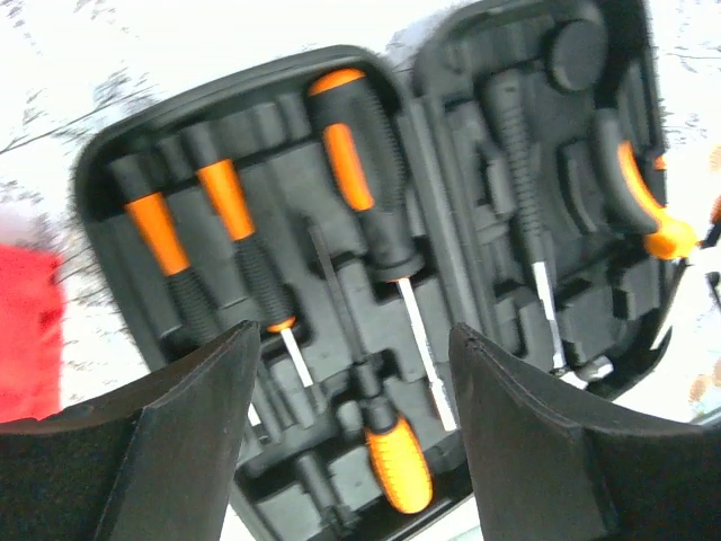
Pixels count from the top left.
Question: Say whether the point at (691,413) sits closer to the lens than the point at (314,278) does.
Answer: nope

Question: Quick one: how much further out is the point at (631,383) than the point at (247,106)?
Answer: 11.0 centimeters

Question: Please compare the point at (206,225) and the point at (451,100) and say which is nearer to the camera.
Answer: the point at (206,225)

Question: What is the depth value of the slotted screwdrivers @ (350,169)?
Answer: 18.6 centimeters

